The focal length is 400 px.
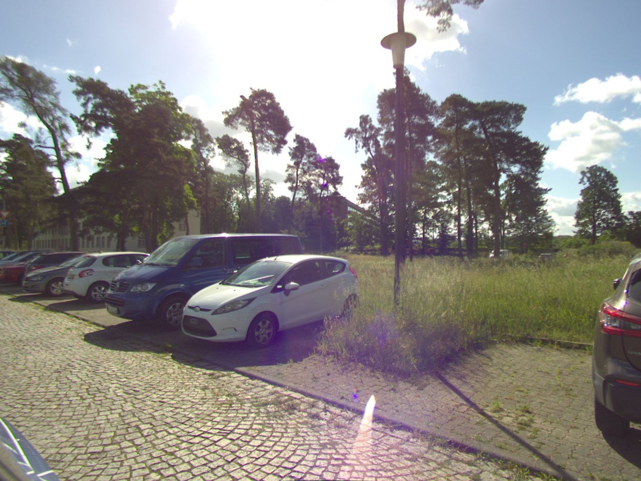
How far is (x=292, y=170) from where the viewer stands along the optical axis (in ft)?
239

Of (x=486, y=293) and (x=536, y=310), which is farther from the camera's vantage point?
(x=486, y=293)

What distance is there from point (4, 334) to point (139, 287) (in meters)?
2.56

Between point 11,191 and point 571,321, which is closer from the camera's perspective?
point 571,321

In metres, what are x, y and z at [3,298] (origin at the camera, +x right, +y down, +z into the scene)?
(-11.38, 2.04, 14.65)

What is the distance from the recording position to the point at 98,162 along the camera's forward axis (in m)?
52.1

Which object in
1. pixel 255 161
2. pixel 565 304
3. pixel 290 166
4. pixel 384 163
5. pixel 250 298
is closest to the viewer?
pixel 250 298

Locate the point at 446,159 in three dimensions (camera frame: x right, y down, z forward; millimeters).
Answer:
(15355, -9615, 48312)

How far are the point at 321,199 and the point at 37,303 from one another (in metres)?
54.8

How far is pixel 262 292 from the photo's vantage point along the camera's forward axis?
6.71 m

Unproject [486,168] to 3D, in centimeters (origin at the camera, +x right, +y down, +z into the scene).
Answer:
(1877, -792, 4451)

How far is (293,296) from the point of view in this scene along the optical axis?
7.09m

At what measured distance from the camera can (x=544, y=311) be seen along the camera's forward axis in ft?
25.0

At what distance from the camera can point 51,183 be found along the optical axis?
43229 mm

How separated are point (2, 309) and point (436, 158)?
181 feet

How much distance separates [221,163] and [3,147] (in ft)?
96.3

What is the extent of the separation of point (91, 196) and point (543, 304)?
98.6ft

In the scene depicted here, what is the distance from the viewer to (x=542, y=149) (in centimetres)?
4217

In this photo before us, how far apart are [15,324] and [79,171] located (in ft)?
134

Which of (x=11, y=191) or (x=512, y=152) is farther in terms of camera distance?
(x=11, y=191)

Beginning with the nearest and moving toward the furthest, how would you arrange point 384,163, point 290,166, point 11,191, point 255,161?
1. point 255,161
2. point 384,163
3. point 11,191
4. point 290,166

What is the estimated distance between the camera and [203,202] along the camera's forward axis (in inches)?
2672

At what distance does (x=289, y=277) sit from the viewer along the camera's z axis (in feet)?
28.1
